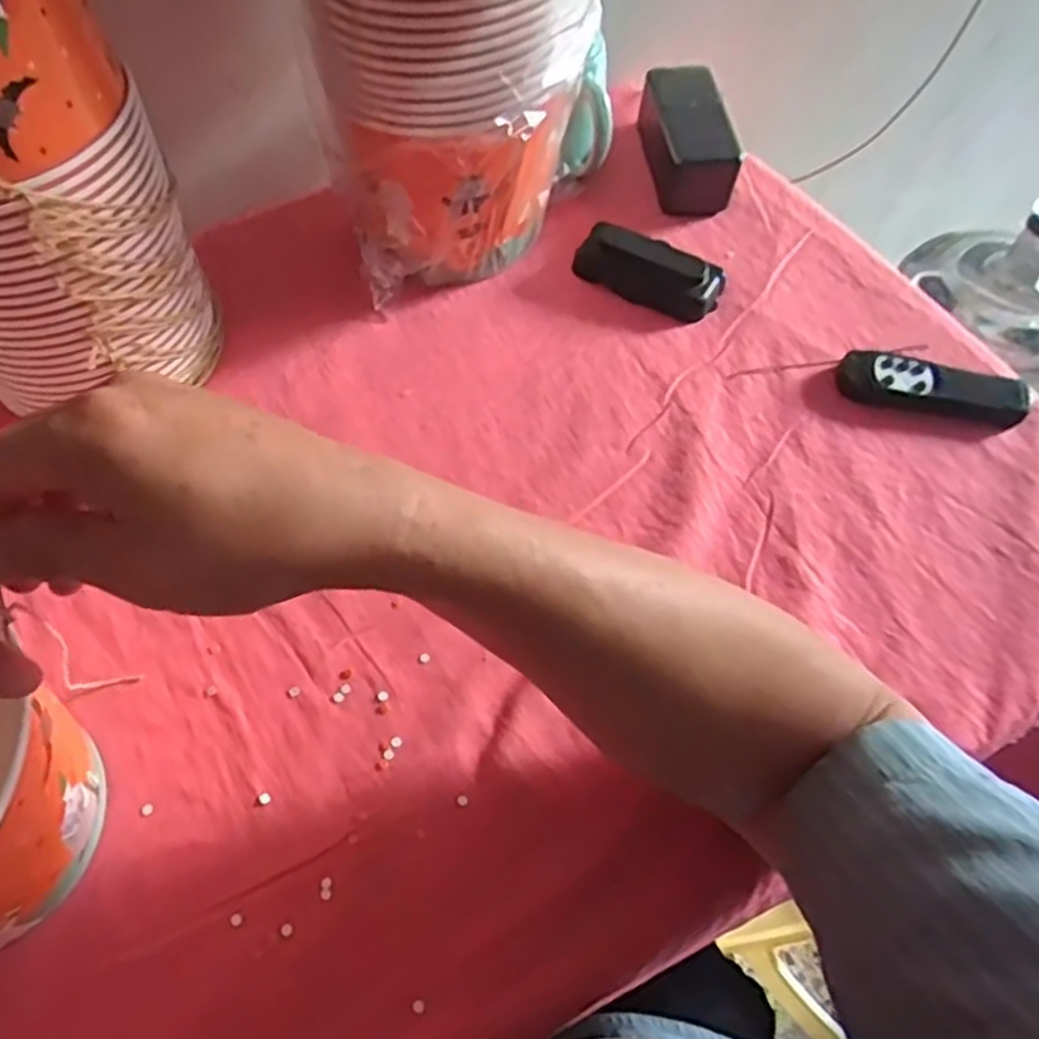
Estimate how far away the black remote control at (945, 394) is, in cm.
52.9
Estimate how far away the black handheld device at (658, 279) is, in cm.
58.8
